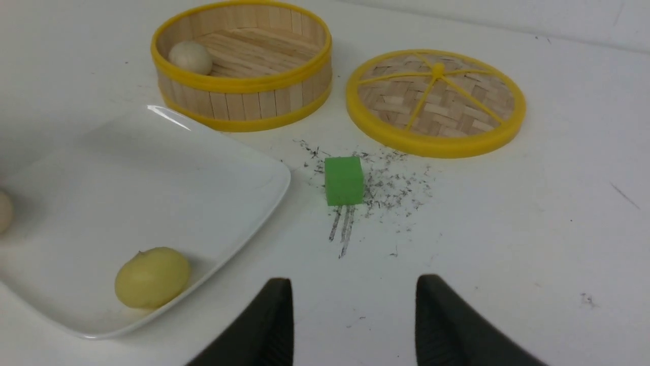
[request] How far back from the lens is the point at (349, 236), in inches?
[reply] 16.8 in, roughly.
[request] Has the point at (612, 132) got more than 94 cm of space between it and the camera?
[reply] no
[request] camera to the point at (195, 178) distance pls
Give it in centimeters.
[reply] Its depth is about 47.1 cm.
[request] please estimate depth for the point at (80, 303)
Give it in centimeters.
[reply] 36.4 cm, roughly.
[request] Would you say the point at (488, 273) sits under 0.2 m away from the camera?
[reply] no
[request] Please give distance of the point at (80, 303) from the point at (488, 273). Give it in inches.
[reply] The distance is about 13.2 in.
